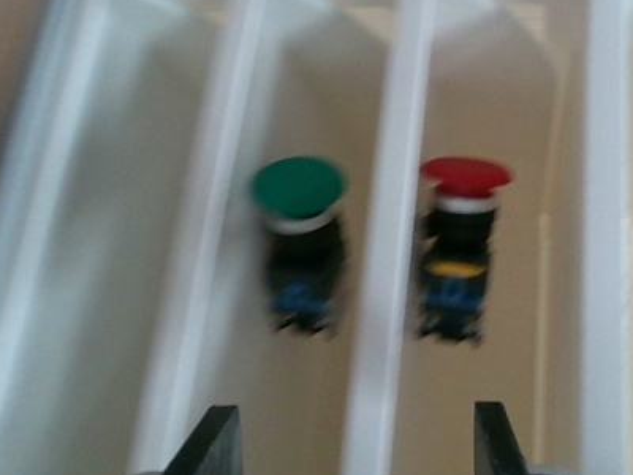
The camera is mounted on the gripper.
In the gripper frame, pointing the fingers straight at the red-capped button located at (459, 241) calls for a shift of 36 mm right and 36 mm up.
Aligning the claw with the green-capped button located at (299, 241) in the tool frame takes 30 mm left and 37 mm up.
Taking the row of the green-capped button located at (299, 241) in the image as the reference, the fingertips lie below it.
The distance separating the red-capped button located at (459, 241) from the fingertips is 111 mm.
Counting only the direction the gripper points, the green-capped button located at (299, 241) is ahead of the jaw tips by 92 mm.
